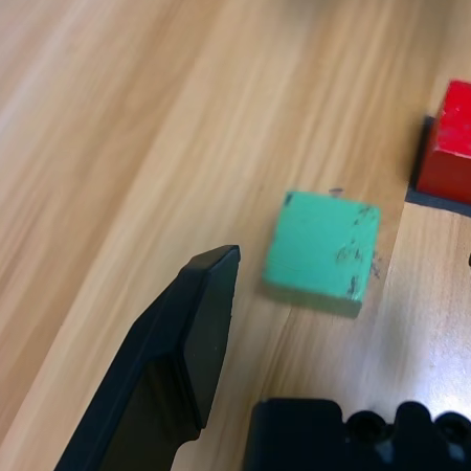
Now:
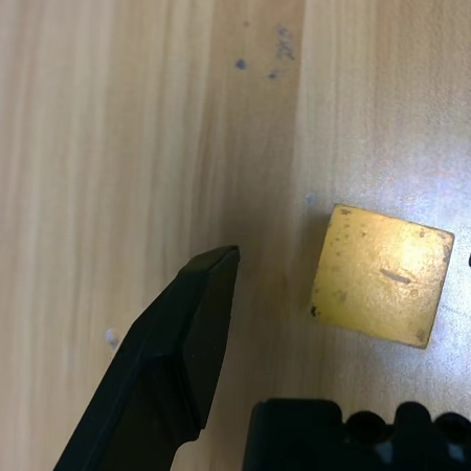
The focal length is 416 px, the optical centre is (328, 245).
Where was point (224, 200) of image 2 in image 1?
[293, 394]
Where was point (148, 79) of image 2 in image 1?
[253, 269]
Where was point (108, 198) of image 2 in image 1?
hidden
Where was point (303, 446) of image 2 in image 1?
on the gripper
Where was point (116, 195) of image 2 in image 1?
hidden
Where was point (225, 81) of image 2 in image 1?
hidden
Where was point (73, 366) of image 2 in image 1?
out of view
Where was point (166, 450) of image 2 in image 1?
on the gripper
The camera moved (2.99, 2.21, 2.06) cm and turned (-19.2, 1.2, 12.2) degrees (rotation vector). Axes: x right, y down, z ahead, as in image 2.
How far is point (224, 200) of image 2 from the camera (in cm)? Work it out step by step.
Match in image 1: (293, 394)
Lens distortion: small
Corrected for the turn = (293, 394) rotated by (19.2, -1.2, -12.2) degrees = (303, 254)
Shift in x = 303 − 224 = 79 px
Pixels from centre = 303 − 328 = -25 px
Depth = (focal length × move right − pixels from centre × move ahead) / shift = (416 × 2.99 − (-25) × 2.06) / 79 = (1243.84 − (-51.5)) / 79 = 1295.34 / 79 = 16.4 cm
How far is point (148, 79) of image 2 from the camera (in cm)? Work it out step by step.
Match in image 1: (253, 269)
Lens distortion: small
Corrected for the turn = (253, 269) rotated by (19.2, -1.2, -12.2) degrees = (233, 145)
Shift in x = 233 − 148 = 85 px
Pixels from centre = 233 − 328 = -95 px
Depth = (focal length × move right − pixels from centre × move ahead) / shift = (416 × 2.99 − (-95) × 2.06) / 85 = (1243.84 − (-195.7)) / 85 = 1439.54 / 85 = 16.9 cm
